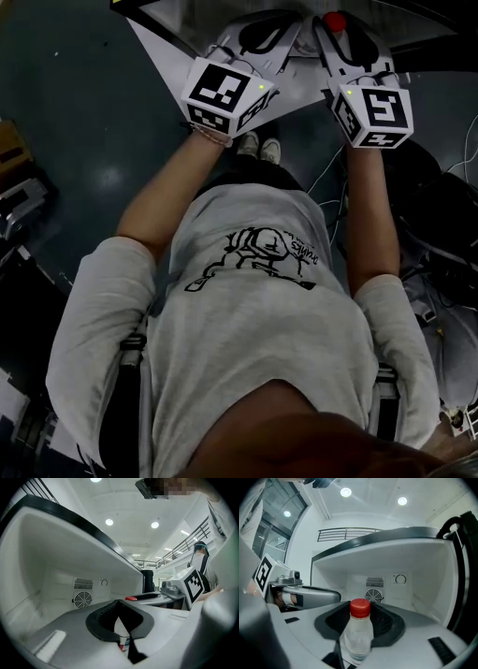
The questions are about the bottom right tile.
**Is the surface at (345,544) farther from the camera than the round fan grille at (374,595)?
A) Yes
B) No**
B

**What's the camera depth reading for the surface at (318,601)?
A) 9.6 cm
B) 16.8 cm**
A

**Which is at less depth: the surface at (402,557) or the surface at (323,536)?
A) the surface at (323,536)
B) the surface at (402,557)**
B

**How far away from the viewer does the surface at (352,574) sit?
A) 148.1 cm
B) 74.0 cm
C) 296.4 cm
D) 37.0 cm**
D

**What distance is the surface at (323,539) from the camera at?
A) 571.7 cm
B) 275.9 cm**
B

